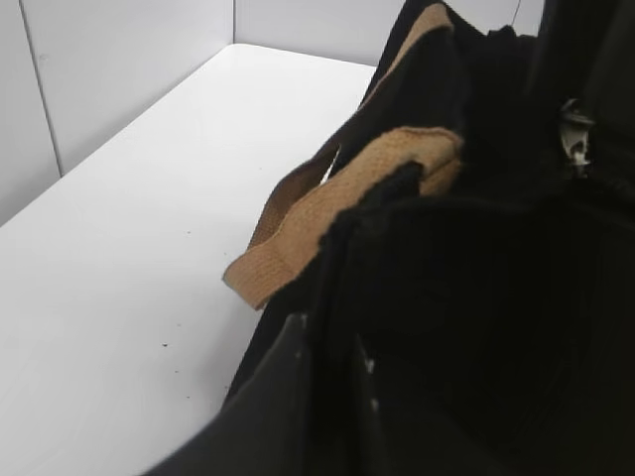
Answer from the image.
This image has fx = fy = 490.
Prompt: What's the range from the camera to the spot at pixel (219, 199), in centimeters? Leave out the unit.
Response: 37.7

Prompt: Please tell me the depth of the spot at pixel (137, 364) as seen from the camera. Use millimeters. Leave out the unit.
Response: 247

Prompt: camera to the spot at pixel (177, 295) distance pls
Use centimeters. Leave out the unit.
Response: 28.9

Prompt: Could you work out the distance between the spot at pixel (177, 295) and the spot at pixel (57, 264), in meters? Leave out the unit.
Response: 0.078

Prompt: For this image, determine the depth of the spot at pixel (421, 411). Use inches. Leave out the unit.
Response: 3.1

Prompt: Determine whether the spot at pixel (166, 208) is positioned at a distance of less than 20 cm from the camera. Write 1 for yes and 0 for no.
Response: 0

